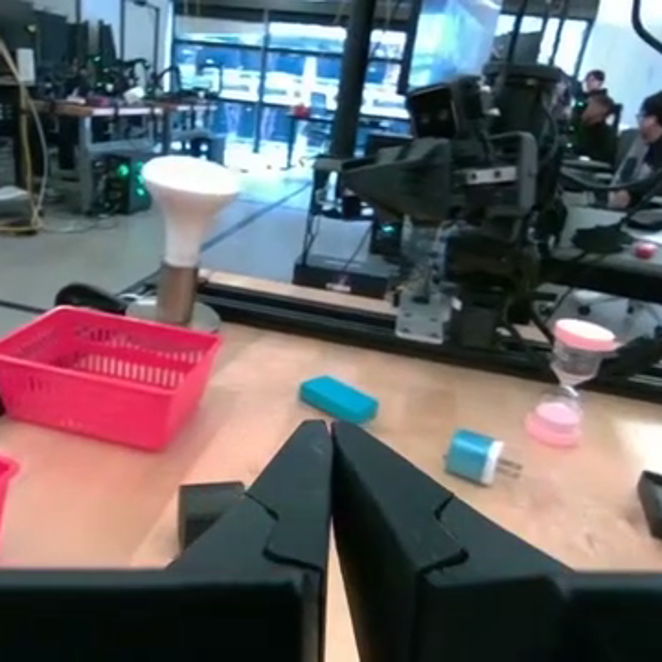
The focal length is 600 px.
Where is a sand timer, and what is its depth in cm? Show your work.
Pixel: (583, 341)
Edges: (549, 444), (589, 322)
Apparent size = √((589 − 549)² + (444 − 322)²) = 128 px
Actual size ≈ 10.6 cm
Distance from the camera = focal length × actual size / apparent size = 600 × 10.6 / 128 = 49.7 cm
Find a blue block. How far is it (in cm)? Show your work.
Pixel: (326, 392)
Edges: (304, 383), (372, 416)
Apparent size = √((372 − 304)² + (416 − 383)²) = 76 px
Actual size ≈ 6.5 cm
Distance from the camera = focal length × actual size / apparent size = 600 × 6.5 / 76 = 51.3 cm
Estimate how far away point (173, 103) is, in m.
4.146
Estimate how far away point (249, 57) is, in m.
4.030
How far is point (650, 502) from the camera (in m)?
0.415
